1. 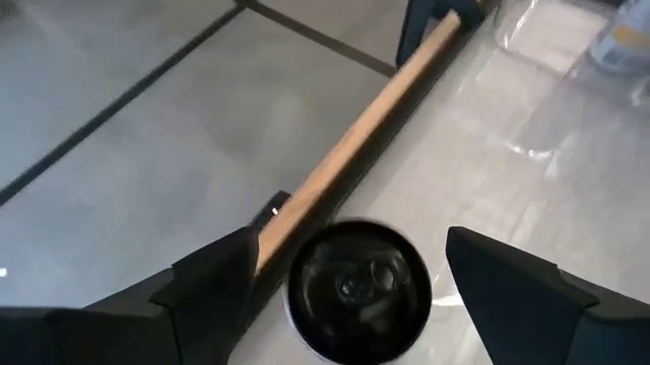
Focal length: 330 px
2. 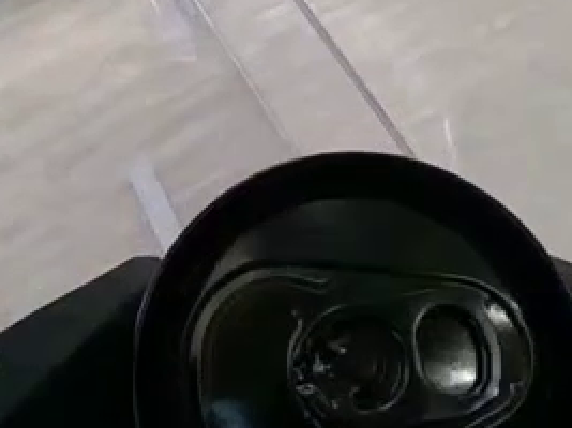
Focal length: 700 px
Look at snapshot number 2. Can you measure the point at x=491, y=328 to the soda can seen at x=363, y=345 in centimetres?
1.6 cm
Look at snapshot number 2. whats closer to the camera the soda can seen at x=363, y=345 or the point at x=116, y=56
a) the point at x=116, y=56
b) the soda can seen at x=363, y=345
b
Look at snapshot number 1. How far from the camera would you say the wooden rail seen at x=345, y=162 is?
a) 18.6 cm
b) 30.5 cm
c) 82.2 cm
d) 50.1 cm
b
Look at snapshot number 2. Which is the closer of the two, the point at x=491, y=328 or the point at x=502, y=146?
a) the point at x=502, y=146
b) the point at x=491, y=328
b
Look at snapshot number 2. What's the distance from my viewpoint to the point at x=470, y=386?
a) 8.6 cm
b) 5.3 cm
a
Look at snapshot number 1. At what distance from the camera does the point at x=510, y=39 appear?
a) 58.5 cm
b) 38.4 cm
b
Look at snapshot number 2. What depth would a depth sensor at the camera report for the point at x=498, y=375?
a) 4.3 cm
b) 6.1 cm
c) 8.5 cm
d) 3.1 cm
c
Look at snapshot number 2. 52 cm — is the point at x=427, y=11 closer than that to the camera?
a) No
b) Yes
b
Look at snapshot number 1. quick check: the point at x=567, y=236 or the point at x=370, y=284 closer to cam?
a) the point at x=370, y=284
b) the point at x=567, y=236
a
